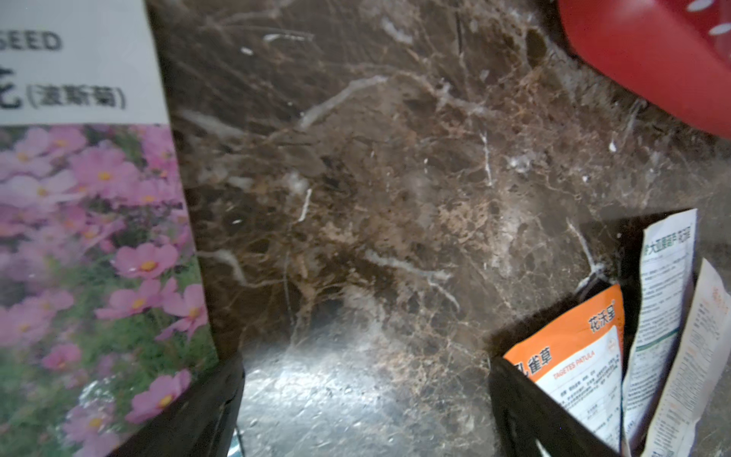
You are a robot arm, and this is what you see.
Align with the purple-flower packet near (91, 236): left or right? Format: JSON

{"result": "left"}

